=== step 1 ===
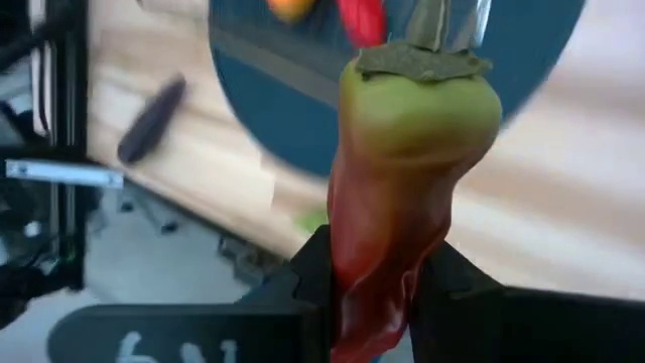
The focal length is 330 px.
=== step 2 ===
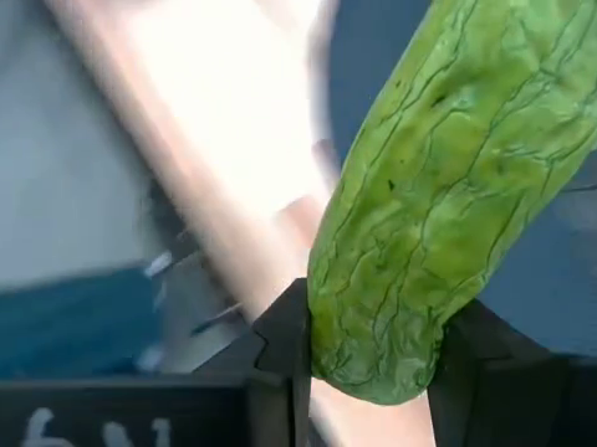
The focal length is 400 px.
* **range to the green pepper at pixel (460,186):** 0.066 metres
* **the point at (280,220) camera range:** 0.301 metres
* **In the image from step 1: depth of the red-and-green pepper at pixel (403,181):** 0.066 metres
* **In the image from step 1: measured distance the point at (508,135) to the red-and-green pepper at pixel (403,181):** 0.257 metres
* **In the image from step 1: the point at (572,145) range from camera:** 0.258 metres
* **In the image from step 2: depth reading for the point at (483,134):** 0.063 metres
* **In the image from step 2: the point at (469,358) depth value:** 0.063 metres
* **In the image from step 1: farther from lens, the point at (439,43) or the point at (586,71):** the point at (586,71)
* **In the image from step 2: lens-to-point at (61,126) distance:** 0.352 metres
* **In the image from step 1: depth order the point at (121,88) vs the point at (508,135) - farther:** the point at (121,88)
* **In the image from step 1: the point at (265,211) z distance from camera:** 0.413 metres
